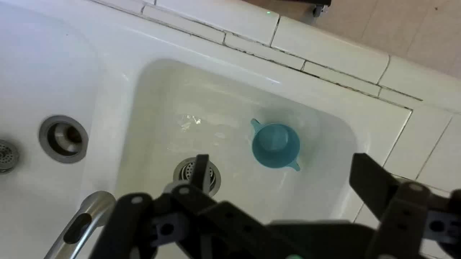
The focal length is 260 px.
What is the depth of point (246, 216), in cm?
9.2
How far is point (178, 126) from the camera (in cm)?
59.0
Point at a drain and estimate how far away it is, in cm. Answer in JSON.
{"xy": [63, 136], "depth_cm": 60.5}
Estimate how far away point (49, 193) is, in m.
0.618
